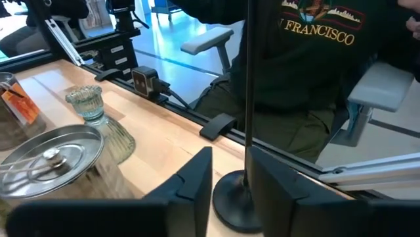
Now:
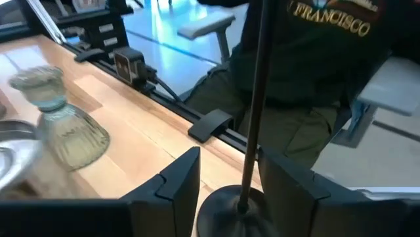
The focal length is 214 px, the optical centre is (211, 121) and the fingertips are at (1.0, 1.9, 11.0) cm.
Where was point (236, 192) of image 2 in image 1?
[242, 175]
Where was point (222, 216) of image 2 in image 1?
[232, 193]
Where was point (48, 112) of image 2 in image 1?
[90, 121]
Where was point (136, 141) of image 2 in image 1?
[157, 142]
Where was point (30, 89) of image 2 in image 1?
[80, 102]
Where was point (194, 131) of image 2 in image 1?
[204, 132]
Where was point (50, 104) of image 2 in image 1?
[92, 114]
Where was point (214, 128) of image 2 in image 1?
[221, 128]
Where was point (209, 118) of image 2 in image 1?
[216, 121]
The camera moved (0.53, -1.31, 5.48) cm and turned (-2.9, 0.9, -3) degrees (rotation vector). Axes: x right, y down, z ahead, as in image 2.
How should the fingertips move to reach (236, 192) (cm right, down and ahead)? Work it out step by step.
In image 1: (242, 175)
Lens distortion: small
With the camera's turn undone = (242, 175) rotated by (2.9, -0.9, 3) degrees = (236, 165)
Parallax in y = 165 - 192 = -27 px
Pixels from centre = 165 - 121 = 44 px
Depth = (focal length × move down - pixels from centre × move ahead) / parallax = (214 × (-1.31) - 44 × 5.48) / (-27) = (-280.34 - 241.12) / (-27) = -521.46 / (-27) = 19.3 cm
Right of the camera = (x - centre x) × depth / focal length = (236 - 211) × 19.3 / 214 = 2.3 cm
Down from the camera = (y - centre y) × depth / focal length = (192 - 121) × 19.3 / 214 = 6.4 cm
Offset = (right, down, depth) - fingertips = (2.3, 6.4, 19.3) - (1.0, 1.9, 11.0) = (1.3, 4.5, 8.3) cm
Between the fingers? no
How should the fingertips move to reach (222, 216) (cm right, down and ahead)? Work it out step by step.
In image 1: (232, 193)
Lens distortion: small
With the camera's turn undone = (232, 193) rotated by (2.9, -0.9, 3) degrees = (225, 182)
Parallax in y = 182 - 216 = -34 px
Pixels from centre = 182 - 121 = 61 px
Depth = (focal length × move down - pixels from centre × move ahead) / parallax = (214 × (-1.31) - 61 × 5.48) / (-34) = (-280.34 - 334.28) / (-34) = -614.62 / (-34) = 18.1 cm
Right of the camera = (x - centre x) × depth / focal length = (222 - 211) × 18.1 / 214 = 0.9 cm
Down from the camera = (y - centre y) × depth / focal length = (216 - 121) × 18.1 / 214 = 8.0 cm
Offset = (right, down, depth) - fingertips = (0.9, 8.0, 18.1) - (1.0, 1.9, 11.0) = (-0.1, 6.1, 7.1) cm
Between the fingers? no
